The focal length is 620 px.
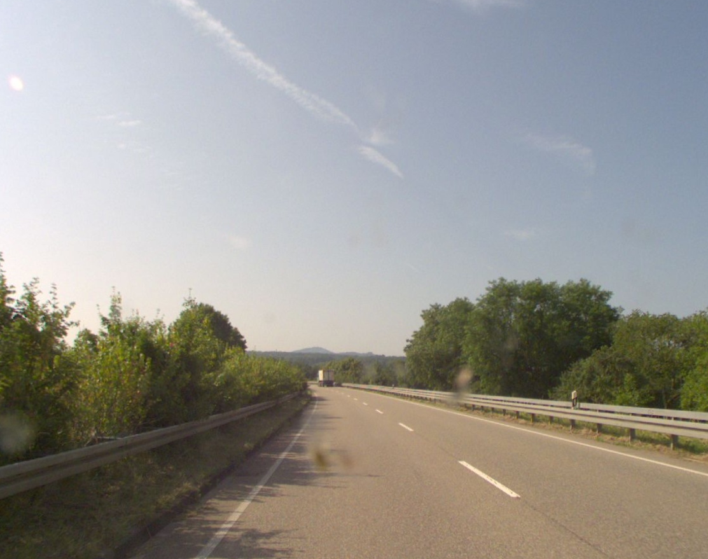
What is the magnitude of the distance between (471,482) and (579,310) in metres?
67.2

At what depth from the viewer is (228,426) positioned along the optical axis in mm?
15632

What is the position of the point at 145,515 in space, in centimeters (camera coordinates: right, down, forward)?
(-217, 240, 602)

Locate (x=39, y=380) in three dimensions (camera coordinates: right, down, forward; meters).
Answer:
(-3.19, 1.01, 6.08)

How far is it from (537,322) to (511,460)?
61.6 metres

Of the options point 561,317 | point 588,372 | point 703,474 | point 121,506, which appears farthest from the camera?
point 561,317

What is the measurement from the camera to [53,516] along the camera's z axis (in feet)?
18.5

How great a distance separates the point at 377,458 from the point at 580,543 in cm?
720

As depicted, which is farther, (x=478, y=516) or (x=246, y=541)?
(x=478, y=516)

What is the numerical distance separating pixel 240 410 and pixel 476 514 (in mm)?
10883

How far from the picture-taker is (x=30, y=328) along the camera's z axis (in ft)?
20.7

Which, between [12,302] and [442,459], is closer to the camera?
[12,302]

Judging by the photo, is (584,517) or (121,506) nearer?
(121,506)

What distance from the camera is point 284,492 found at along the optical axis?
28.1ft

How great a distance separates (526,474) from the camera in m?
10.0

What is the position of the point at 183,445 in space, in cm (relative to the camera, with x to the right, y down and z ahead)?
(-319, 305, 1107)

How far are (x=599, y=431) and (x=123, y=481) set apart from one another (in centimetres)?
1427

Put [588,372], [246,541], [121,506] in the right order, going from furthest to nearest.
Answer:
[588,372] > [121,506] > [246,541]

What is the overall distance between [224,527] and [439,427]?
15.5 metres

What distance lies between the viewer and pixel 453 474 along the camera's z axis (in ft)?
33.2

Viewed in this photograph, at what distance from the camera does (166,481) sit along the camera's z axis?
800 cm

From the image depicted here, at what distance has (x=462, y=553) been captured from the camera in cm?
529

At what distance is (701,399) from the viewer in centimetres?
4972
